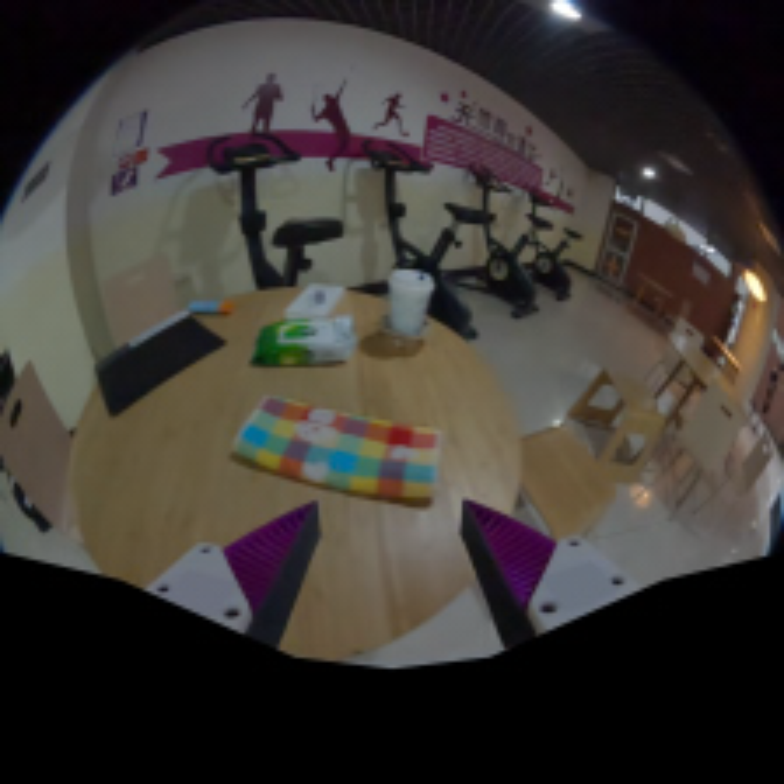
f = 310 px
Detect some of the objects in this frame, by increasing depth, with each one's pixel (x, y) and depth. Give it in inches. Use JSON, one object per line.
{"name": "colorful checkered cloth", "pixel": [281, 435], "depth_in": 16.4}
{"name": "green wet wipes pack", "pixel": [292, 341], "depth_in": 22.4}
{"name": "white cup", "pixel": [407, 292], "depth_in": 22.8}
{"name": "wooden chair", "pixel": [568, 484], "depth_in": 33.7}
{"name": "black exercise bike", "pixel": [264, 148], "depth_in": 46.9}
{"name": "wooden chair", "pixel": [631, 393], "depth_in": 51.0}
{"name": "wooden chair", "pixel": [621, 463], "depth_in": 56.3}
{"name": "black exercise bike", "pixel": [449, 309], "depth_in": 84.7}
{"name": "black exercise bike", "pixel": [502, 274], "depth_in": 121.9}
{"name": "black exercise bike", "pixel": [544, 264], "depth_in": 152.5}

